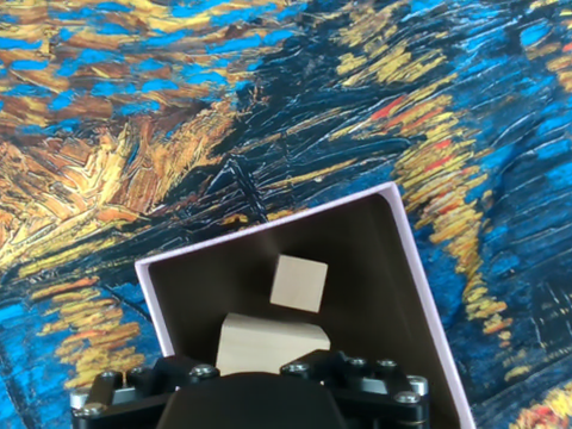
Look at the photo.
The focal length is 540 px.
> Distance of point column 247, row 86 from the lens?
Looks like 363 millimetres.
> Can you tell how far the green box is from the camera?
I can't answer that: there isn't a green box in the photo.
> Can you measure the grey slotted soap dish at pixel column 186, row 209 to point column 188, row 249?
I can't answer that: there isn't a grey slotted soap dish in the photo.
> Locate the small cube with one point.
column 298, row 284
> At which pixel can you see a larger tan wooden block, and how far away, in mm?
column 271, row 341, 299 millimetres
